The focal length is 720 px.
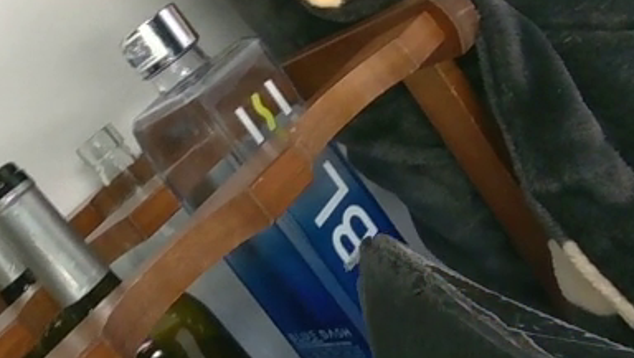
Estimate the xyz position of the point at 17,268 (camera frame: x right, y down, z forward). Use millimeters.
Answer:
(-175, 53, 394)

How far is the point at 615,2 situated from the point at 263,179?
0.17 meters

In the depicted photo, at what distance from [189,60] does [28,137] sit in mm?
184

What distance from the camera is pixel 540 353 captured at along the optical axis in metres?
0.09

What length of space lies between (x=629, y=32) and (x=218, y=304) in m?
0.22

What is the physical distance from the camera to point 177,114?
12.64 inches

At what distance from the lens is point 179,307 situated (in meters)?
0.33

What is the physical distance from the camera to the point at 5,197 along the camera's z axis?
29.6 centimetres

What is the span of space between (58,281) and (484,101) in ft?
0.66

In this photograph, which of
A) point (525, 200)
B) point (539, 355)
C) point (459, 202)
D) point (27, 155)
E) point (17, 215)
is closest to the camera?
point (539, 355)

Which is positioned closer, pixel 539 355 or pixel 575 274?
pixel 539 355

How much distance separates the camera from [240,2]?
43.3 cm

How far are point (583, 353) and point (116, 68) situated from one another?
452 millimetres

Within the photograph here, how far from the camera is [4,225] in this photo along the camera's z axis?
0.980 ft

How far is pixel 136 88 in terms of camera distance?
0.51 m

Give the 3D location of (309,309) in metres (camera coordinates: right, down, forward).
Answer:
(-0.005, 0.063, 0.353)

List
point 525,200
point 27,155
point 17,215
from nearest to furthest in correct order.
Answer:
point 17,215
point 525,200
point 27,155

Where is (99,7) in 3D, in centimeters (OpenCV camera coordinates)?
(-15.7, -12.5, 49.6)

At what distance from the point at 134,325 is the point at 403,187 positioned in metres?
0.20

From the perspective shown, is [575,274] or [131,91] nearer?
[575,274]

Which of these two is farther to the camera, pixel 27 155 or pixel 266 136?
pixel 27 155

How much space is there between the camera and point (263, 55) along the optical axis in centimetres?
33.9

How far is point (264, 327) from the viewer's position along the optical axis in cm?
39.4
